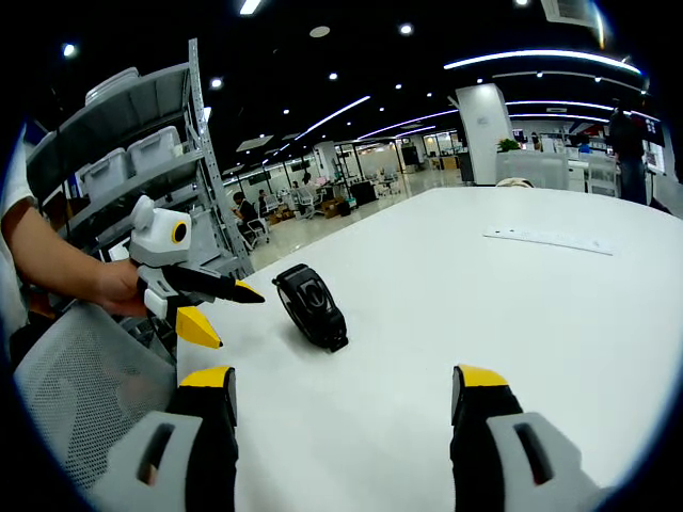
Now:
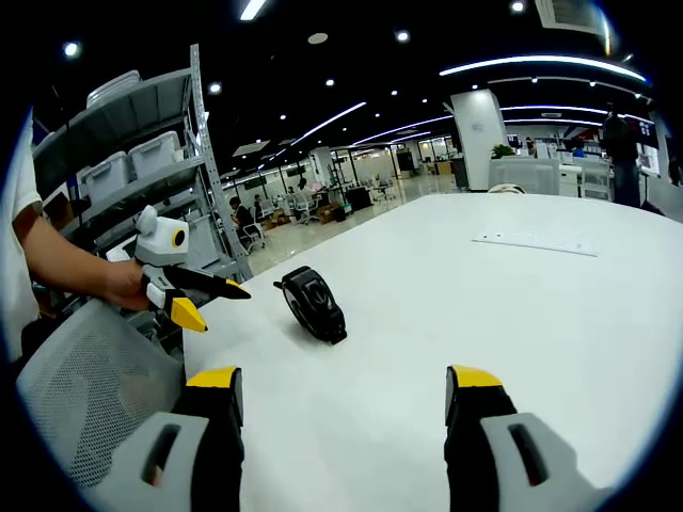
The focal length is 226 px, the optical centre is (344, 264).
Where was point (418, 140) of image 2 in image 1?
[423, 134]
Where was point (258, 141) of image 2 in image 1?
[262, 136]
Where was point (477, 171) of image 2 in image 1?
[483, 165]
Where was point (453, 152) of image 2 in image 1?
[458, 146]
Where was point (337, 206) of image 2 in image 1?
[342, 200]
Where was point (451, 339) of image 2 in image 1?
[462, 347]
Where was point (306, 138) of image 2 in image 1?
[310, 132]
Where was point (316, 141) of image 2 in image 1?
[320, 135]
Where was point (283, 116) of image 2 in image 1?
[286, 111]
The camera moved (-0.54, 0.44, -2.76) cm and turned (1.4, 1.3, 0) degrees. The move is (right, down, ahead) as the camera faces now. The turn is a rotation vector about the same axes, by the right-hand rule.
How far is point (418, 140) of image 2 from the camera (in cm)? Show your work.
Match in image 1: (423, 134)
Lens distortion: too large to triangulate
Depth by eye ~ 511.5 cm
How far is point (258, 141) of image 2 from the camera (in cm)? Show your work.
Match in image 1: (262, 136)
Lens distortion: too large to triangulate
Depth by eye ~ 465.6 cm
